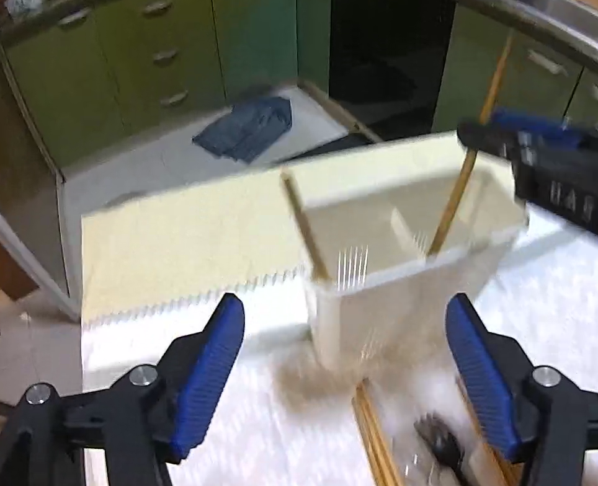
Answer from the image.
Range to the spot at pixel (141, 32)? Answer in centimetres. 124.3 cm
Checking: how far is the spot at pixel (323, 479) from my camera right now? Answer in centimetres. 26.0 cm
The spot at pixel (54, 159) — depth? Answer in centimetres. 144.2 cm
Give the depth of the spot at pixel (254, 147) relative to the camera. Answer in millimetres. 1592 mm
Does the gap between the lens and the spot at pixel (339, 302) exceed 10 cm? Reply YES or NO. YES
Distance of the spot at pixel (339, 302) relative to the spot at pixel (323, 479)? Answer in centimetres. 16.8 cm
